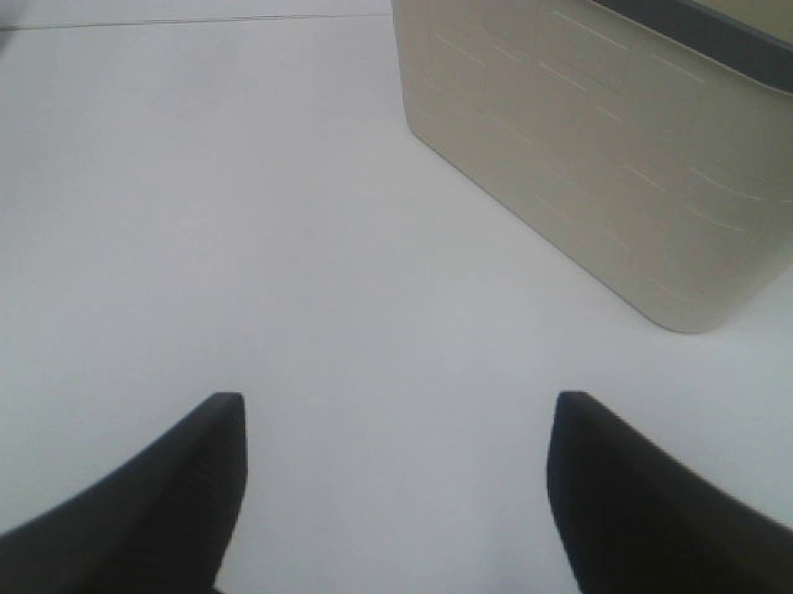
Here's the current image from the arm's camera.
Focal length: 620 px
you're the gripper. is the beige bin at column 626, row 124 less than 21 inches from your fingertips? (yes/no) yes
